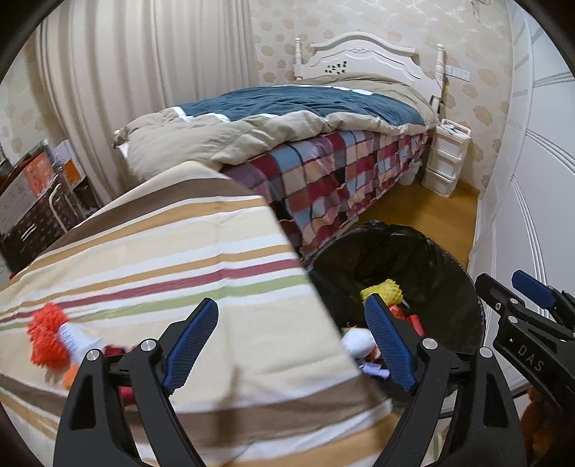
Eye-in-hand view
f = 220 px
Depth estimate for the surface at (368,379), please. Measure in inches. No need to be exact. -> 5 inches
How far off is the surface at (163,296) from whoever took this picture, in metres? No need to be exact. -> 0.18 metres
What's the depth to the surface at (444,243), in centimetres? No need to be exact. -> 107 centimetres
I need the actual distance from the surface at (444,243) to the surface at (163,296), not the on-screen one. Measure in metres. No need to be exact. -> 1.37 metres
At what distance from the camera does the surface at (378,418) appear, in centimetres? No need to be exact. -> 10 centimetres
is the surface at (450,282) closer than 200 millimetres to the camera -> No
